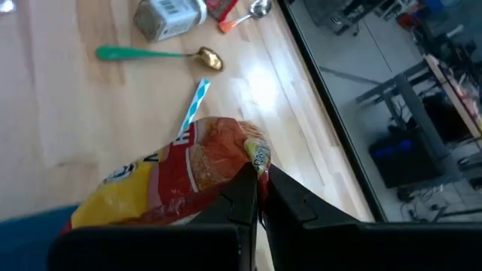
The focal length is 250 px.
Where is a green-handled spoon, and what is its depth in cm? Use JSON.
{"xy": [109, 53], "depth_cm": 29.9}
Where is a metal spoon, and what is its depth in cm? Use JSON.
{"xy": [260, 12], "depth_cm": 55.3}
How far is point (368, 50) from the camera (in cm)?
420.9
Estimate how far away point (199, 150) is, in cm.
12.3
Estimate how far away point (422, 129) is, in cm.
250.9
